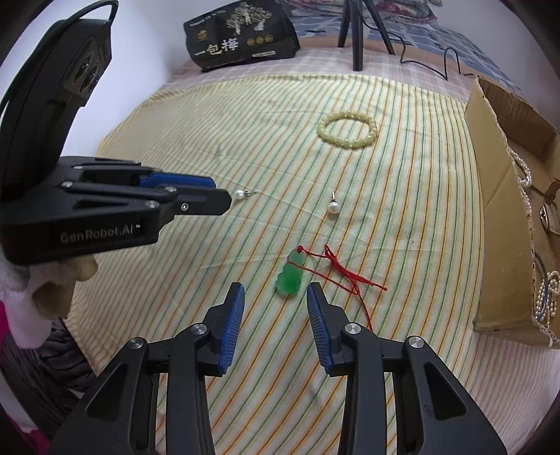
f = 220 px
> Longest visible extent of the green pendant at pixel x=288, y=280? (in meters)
About 0.032 m.
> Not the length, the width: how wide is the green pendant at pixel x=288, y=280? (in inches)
Looks like 0.6 in.
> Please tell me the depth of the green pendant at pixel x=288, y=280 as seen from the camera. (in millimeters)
The camera is 140 mm from the green pendant at pixel x=288, y=280.
